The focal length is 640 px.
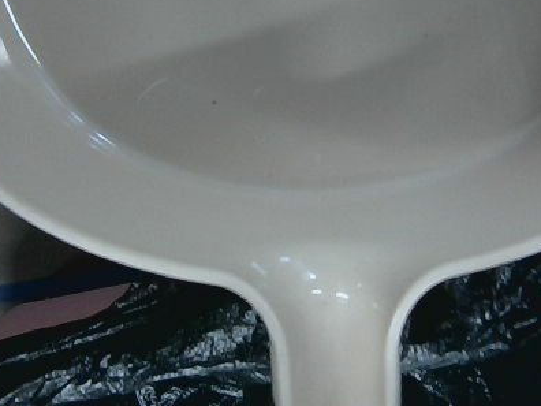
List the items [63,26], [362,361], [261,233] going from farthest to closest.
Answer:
1. [63,26]
2. [261,233]
3. [362,361]

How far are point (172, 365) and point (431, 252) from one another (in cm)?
10.6

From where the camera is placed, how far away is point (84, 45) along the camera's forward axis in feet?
0.702

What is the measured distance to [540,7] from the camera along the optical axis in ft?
0.687

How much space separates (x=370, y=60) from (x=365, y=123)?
0.021 m

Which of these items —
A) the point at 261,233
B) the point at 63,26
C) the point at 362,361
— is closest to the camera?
the point at 362,361

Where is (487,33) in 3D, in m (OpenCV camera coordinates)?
(0.073, -0.057, 0.212)

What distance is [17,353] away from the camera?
0.811ft

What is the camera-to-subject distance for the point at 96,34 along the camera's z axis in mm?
214

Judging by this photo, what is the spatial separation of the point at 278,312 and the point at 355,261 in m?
0.027

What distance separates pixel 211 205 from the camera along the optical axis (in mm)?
203

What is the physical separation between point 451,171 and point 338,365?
0.279 feet

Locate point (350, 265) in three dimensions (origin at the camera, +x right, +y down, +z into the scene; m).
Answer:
(0.022, 0.018, 0.178)

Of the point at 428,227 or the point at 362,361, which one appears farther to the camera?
the point at 428,227

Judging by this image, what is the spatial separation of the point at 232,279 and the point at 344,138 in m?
0.075

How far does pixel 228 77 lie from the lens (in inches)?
8.56

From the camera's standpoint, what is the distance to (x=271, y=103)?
0.218 metres

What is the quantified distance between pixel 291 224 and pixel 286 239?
0.011 metres

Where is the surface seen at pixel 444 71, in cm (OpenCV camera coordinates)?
(5.9, -4.5, 21.4)

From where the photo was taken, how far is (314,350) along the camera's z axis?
16.5 centimetres

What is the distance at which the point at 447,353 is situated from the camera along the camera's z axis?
0.206m

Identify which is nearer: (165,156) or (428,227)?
(428,227)

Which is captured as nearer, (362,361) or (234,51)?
(362,361)
